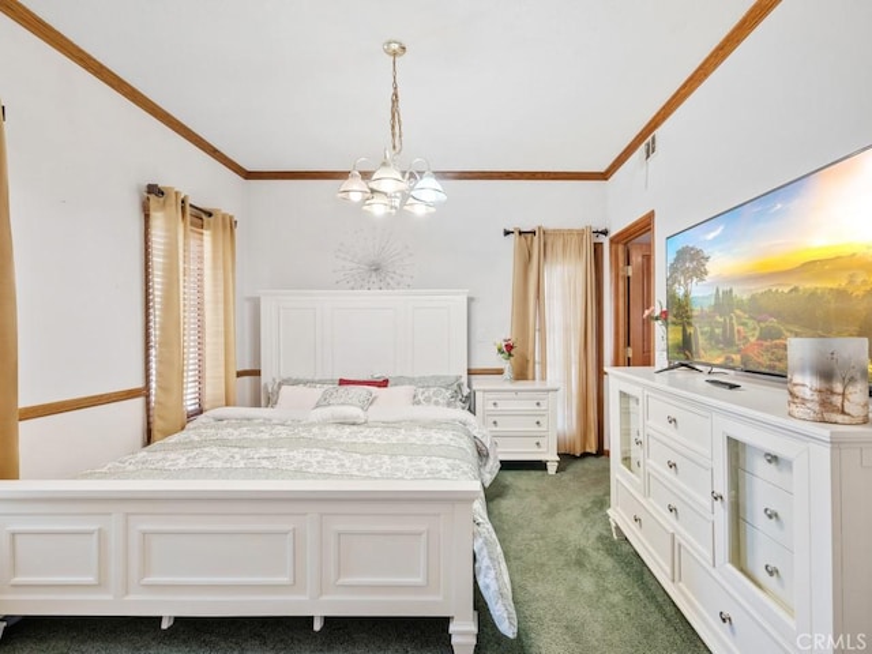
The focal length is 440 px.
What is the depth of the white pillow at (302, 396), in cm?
350.0
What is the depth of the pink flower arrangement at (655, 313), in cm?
271.1
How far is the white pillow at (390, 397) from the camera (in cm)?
347.3
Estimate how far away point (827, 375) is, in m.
1.176
